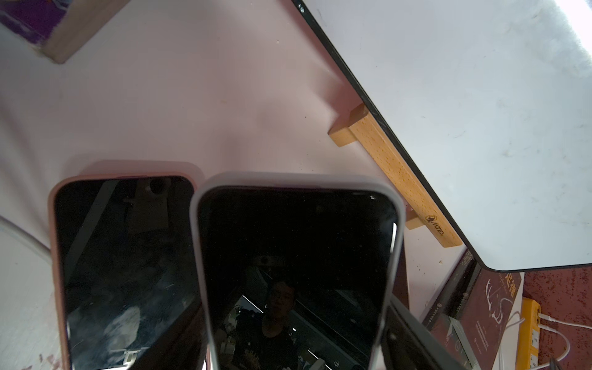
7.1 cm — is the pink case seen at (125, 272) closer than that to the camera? nope
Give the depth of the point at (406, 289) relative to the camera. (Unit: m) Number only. 0.267
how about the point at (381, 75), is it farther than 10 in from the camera nope
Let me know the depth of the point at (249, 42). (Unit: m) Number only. 0.183
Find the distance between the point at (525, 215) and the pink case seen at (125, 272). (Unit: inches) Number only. 14.0
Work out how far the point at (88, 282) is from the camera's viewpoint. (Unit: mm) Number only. 120
